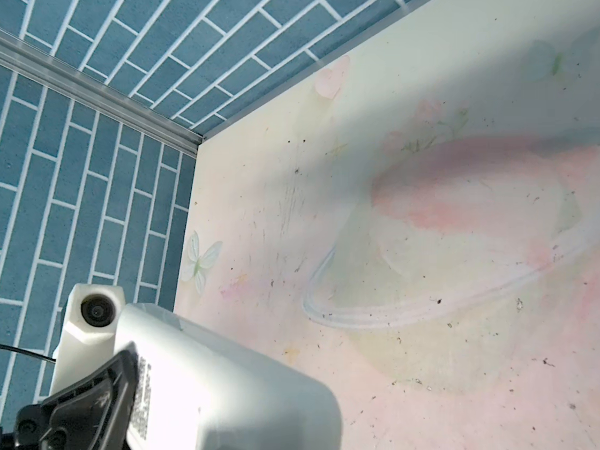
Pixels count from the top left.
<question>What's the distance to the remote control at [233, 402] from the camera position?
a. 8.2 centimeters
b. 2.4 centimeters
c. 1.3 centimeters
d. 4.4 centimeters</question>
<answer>a. 8.2 centimeters</answer>
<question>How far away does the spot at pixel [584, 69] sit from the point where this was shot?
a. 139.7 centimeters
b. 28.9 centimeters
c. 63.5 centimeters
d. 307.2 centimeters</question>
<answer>b. 28.9 centimeters</answer>
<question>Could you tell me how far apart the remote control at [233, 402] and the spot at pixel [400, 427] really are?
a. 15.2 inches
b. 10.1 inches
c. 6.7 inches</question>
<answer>b. 10.1 inches</answer>
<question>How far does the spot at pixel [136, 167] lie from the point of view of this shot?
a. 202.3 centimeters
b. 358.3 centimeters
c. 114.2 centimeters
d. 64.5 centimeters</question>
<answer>d. 64.5 centimeters</answer>
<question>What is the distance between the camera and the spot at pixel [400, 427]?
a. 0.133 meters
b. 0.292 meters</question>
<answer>b. 0.292 meters</answer>
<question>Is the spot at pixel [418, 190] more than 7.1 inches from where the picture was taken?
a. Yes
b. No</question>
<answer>a. Yes</answer>
